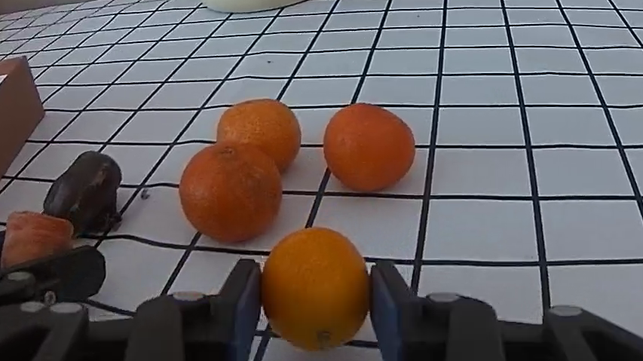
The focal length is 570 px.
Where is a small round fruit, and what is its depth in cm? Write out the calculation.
Position in the image: (314, 276)
Edge pixels: (315, 227), (315, 349)
Span in pixels = 349 - 227 = 122 px
Physical span ≈ 3.0 cm
Depth = focal length × physical span / span in pixels = 570 × 3.0 / 122 = 14.0 cm
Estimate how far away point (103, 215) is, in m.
0.239
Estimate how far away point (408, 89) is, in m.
0.325
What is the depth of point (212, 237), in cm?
22.3
